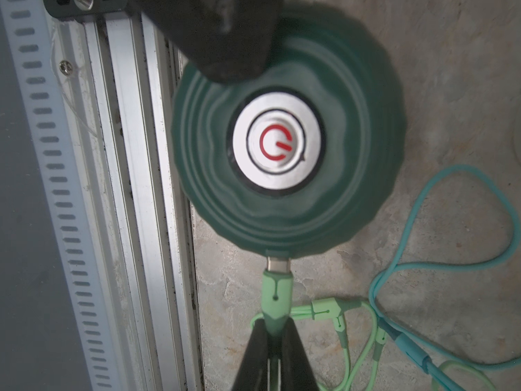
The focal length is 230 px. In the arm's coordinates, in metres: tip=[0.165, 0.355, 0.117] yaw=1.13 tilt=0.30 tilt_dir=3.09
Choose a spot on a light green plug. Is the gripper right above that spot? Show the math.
Light green plug: pixel (276, 292)
Going straight down, the gripper lands at: (288, 236)
Gap right in the picture ≈ 0.002 m
Gap up in the picture ≈ 0.021 m (as if seen from straight overhead; perspective puts the point's pixel below the landing spot)
Picture right, in the arm's axes = (cos(yaw), sin(yaw)) = (cos(1.13), sin(1.13)) = (0.427, 0.904)
Picture up, in the arm's axes = (-sin(yaw), cos(yaw)) = (-0.904, 0.427)
Move = gap right * picture right + gap up * picture up = 0.002 * (0.427, 0.904) + 0.021 * (-0.904, 0.427) = (-0.018, 0.011) m
New position = tip + move = (0.165, 0.355) + (-0.018, 0.011) = (0.147, 0.366) m
Length of the move = sqrt((-0.018)^2 + 0.011^2) = 0.021 m
Lined up (within 0.02 m)? 0.021 >= 0.02, so no
